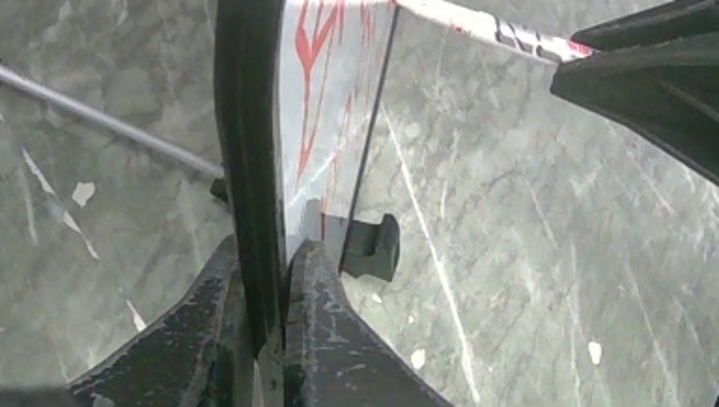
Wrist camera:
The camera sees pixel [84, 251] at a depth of 24.8cm.
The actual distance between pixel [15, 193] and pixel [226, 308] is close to 16.1cm.
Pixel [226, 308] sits 10.7cm from the camera.
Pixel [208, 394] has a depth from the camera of 8.0cm.
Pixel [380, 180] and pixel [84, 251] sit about 12.8cm from each other.
